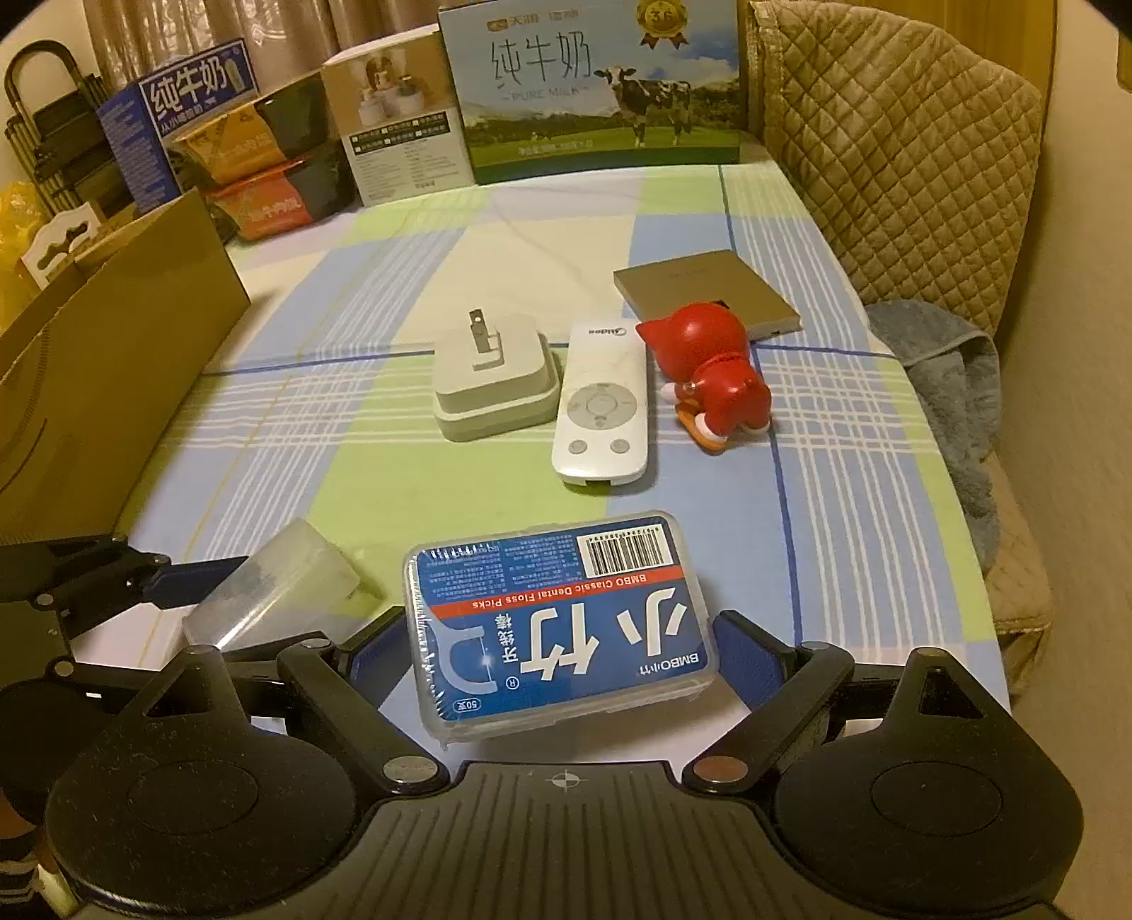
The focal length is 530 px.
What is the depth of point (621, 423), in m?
0.231
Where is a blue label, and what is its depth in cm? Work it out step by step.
Pixel: (559, 623)
Edge pixels: (418, 638), (690, 594)
Size in pixels = √((690 - 418)² + (638 - 594)²) = 276 px
Actual size ≈ 6.8 cm
Depth = focal length · actual size / size in pixels = 530 · 6.8 / 276 = 13.1 cm
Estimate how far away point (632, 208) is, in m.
0.397
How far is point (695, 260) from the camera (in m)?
0.316
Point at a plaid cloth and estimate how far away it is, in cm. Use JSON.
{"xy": [850, 496], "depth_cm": 20.7}
